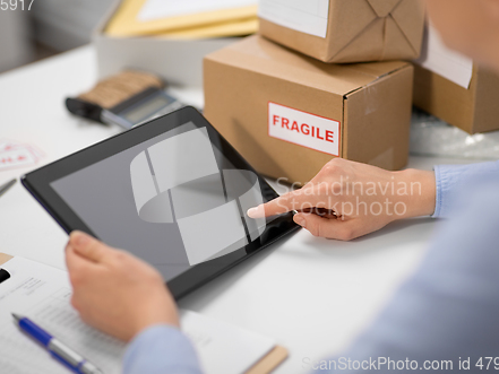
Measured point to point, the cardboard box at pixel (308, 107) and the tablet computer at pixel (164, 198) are 174 mm apart.
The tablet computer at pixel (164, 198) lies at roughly 798 mm from the camera.
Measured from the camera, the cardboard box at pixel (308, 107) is 857 mm away.
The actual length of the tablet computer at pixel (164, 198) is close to 253 mm.
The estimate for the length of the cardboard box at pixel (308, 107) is 210 mm.
